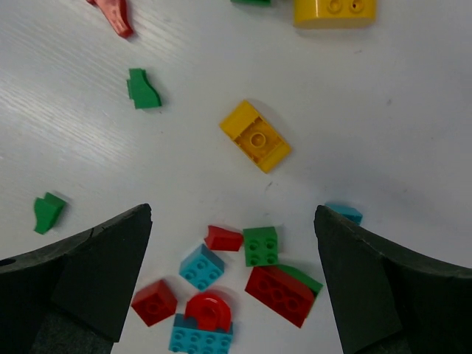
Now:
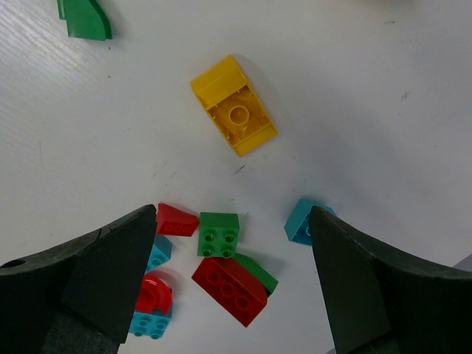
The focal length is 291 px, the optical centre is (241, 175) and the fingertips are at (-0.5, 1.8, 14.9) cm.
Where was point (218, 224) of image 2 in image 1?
[259, 235]
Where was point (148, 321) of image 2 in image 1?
[213, 339]
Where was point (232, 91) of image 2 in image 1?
[249, 122]
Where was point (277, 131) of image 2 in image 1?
[290, 148]
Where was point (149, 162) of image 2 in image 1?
[196, 192]
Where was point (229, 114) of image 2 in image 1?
[250, 140]
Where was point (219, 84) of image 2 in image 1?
[239, 120]
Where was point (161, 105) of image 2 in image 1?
[200, 145]
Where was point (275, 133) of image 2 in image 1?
[289, 149]
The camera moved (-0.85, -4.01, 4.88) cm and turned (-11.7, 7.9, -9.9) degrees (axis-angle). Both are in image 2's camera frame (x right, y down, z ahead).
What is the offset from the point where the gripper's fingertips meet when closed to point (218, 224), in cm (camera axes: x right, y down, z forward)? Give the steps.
Match in image 1: (259, 235)
Lens distortion: small
Without the rotation = (259, 235) rotated by (11.7, -7.9, 9.9) degrees = (214, 174)
Parallax in y = 174 − 224 = -50 px
Pixels from centre = 174 − 175 = -1 px
Depth = (focal length × move down − pixels from centre × move ahead) ÷ parallax = (291 × (-4.01) − (-1) × 4.88) ÷ (-50) = (-1166.91 − (-4.88)) ÷ (-50) = -1162.03 ÷ (-50) = 23.2 cm
Right of the camera = (x − centre x) × depth ÷ focal length = (218 − 241) × 23.2 ÷ 291 = -1.8 cm
Down from the camera = (y − centre y) × depth ÷ focal length = (224 − 175) × 23.2 ÷ 291 = 3.9 cm
From the fingertips = (right, down, depth) − fingertips = (-1.8, 3.9, 23.2) − (-0.5, 1.8, 14.9) = (-1.3, 2.1, 8.3) cm
Between the fingers? no
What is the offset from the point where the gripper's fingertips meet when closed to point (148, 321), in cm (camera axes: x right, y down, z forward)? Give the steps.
Match in image 1: (213, 339)
Lens distortion: small
Without the rotation = (213, 339) rotated by (11.7, -7.9, 9.9) degrees = (154, 261)
Parallax in y = 261 − 321 = -60 px
Pixels from centre = 261 − 175 = 86 px
Depth = (focal length × move down − pixels from centre × move ahead) ÷ parallax = (291 × (-4.01) − 86 × 4.88) ÷ (-60) = (-1166.91 − 419.68) ÷ (-60) = -1586.59 ÷ (-60) = 26.4 cm
Right of the camera ≈ -8.6 cm
Down from the camera ≈ 13.3 cm
From the fingertips = (right, down, depth) − fingertips = (-8.6, 13.3, 26.4) − (-0.5, 1.8, 14.9) = (-8.1, 11.5, 11.5) cm
Between the fingers? no
